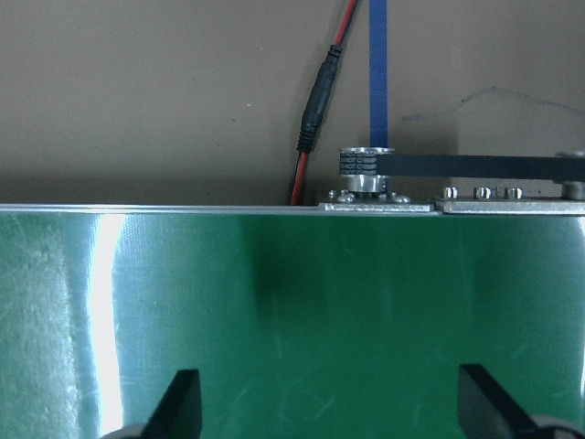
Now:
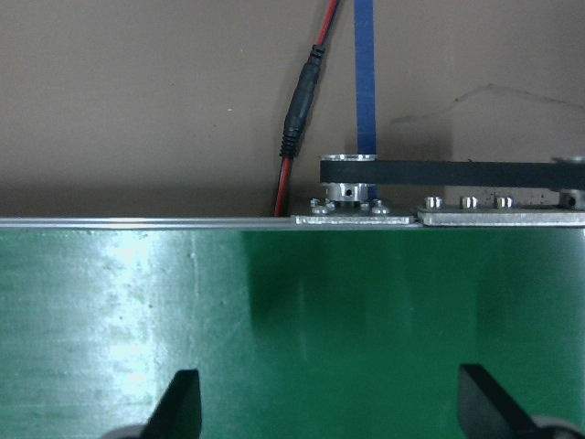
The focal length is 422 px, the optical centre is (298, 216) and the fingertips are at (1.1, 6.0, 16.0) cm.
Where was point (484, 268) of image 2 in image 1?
[500, 254]
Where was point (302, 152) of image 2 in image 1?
[317, 146]
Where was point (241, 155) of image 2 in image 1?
[259, 148]
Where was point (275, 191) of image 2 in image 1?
[291, 184]
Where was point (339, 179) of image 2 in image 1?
[359, 171]
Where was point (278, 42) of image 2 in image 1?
[297, 41]
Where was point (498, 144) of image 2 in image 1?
[500, 141]
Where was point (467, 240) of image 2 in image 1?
[486, 226]
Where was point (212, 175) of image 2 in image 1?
[230, 167]
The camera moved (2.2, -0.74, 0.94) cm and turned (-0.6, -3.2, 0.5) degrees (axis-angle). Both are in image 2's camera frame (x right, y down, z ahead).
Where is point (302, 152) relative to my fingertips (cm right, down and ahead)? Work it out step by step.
In image 1: (317, 146)
Lens distortion: small
Corrected for the turn = (317, 146) rotated by (0.6, 3.2, -0.5) degrees = (340, 141)
Disparity in x = 340 − 302 = 38 px
Pixels from centre = 340 − 298 = 42 px
Depth = (focal length × move right − pixels from centre × move ahead) / disparity = (422 × 2.2 − 42 × 0.94) / 38 = (928.4 − 39.48) / 38 = 888.92 / 38 = 23.4 cm
Right of the camera = (x − centre x) × depth / focal length = (302 − 298) × 23.4 / 422 = 0.2 cm
Down from the camera = (y − centre y) × depth / focal length = (152 − 216) × 23.4 / 422 = -3.5 cm
Offset = (right, down, depth) − fingertips = (0.2, -3.5, 23.4) − (1.1, 6.0, 16.0) = (-0.9, -9.5, 7.4) cm
Is that point where the fingertips would close? no
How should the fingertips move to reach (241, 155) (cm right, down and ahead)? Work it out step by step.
In image 1: (259, 148)
Lens distortion: small
Corrected for the turn = (259, 148) rotated by (0.6, 3.2, -0.5) degrees = (282, 144)
Disparity in x = 282 − 241 = 41 px
Pixels from centre = 282 − 298 = -16 px
Depth = (focal length × move right − pixels from centre × move ahead) / disparity = (422 × 2.2 − (-16) × 0.94) / 41 = (928.4 − (-15.04)) / 41 = 943.44 / 41 = 23.0 cm
Right of the camera = (x − centre x) × depth / focal length = (241 − 298) × 23.0 / 422 = -3.1 cm
Down from the camera = (y − centre y) × depth / focal length = (155 − 216) × 23.0 / 422 = -3.3 cm
Offset = (right, down, depth) − fingertips = (-3.1, -3.3, 23.0) − (1.1, 6.0, 16.0) = (-4.2, -9.3, 7.0) cm
Is that point where the fingertips would close? no
